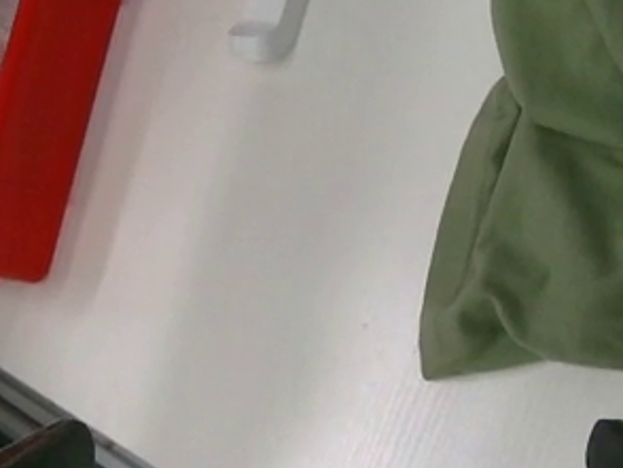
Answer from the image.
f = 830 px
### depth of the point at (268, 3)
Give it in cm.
50.0 cm

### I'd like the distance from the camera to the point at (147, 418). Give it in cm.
50.5 cm

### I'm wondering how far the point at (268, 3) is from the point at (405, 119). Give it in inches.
4.6 in

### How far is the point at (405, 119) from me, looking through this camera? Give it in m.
0.449 m

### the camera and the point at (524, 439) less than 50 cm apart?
yep

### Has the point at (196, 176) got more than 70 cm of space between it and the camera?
nope

